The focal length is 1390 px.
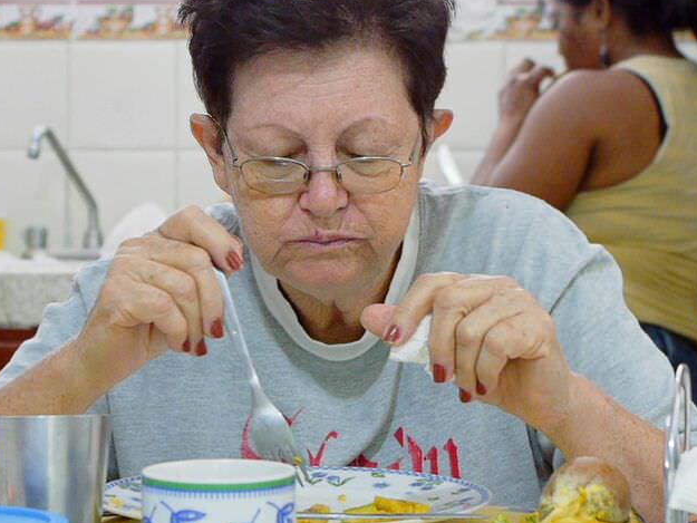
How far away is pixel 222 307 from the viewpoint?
1.09m

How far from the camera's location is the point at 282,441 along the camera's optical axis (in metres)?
1.16

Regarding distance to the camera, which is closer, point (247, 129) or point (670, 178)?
point (247, 129)

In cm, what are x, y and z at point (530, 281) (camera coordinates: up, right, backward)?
(-2, 18, -136)

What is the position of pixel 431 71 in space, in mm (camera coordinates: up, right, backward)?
(181, 79, -1317)

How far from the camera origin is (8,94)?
3112 mm

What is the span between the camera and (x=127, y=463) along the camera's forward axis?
1350 mm

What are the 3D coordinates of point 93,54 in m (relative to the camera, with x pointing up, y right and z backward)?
(0.47, -0.57, -3.12)

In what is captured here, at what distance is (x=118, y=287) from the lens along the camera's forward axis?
1.11 meters

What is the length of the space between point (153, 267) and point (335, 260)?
19 centimetres

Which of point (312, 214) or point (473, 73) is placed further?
point (473, 73)

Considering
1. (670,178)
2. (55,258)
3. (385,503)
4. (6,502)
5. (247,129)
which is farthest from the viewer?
(55,258)

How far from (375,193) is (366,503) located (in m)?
0.29

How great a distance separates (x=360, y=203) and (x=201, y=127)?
0.69 ft

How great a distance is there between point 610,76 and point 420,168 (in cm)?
103

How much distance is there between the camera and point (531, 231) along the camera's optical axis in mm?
1405

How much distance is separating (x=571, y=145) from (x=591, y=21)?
30 cm

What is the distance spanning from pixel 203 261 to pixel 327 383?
284mm

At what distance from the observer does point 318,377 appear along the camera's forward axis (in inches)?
52.8

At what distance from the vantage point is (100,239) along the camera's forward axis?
120 inches

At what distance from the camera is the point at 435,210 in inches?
56.8

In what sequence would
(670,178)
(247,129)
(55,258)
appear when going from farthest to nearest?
(55,258)
(670,178)
(247,129)

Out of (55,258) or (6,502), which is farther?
(55,258)
